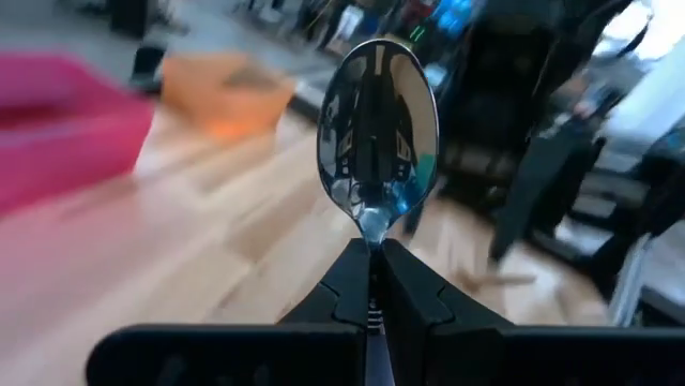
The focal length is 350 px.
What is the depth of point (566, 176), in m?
0.177
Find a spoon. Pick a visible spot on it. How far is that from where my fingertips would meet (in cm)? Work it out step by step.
Where the fingertips would meet: at (377, 256), depth: about 11.0 cm
Spoon: at (377, 134), depth: about 10.3 cm
Ahead = object depth - fingertip depth = 10.3 - 11.0 = -0.7 cm
Right of the fingertips: about 0.0 cm
Down from the fingertips: about -3.7 cm
Straight-line distance = sqrt(ahead^2 + right^2 + down^2) = sqrt((-0.7)^2 + 0.0^2 + (-3.7)^2) = 3.8 cm
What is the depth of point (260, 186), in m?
0.415
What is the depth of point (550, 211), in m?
0.183
